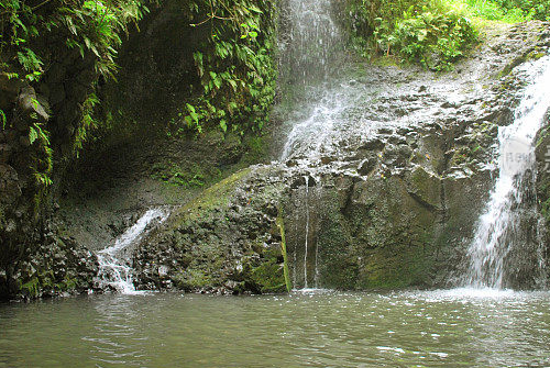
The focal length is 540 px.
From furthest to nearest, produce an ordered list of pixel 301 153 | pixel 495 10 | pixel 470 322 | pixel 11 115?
pixel 495 10 → pixel 301 153 → pixel 11 115 → pixel 470 322

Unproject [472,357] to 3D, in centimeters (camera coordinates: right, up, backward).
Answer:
(143, -125, -387)

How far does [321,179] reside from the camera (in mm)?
8992

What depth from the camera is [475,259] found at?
864 cm

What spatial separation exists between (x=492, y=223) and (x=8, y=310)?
702cm

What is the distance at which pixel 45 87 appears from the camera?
7.30 meters

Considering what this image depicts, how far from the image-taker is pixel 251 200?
28.7 ft

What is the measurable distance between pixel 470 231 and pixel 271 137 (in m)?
4.80

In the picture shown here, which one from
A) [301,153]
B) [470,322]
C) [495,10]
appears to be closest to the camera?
[470,322]

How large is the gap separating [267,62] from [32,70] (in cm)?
615

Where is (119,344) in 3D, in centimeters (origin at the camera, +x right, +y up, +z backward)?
(-122, -126, -439)

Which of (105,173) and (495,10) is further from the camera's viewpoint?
(495,10)

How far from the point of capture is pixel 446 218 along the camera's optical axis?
8.76 metres

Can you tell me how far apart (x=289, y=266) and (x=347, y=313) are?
2.77m

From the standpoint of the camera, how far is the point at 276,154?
11.5 metres

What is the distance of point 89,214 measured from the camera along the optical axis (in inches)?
394

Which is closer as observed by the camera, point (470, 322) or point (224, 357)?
point (224, 357)

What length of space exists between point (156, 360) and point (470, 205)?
6.46m

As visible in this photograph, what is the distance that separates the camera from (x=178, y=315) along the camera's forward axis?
19.2ft

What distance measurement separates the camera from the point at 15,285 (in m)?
7.27

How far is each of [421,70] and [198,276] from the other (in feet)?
24.5

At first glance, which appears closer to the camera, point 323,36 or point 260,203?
point 260,203

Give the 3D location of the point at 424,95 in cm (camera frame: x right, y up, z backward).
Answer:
(321, 191, -1128)
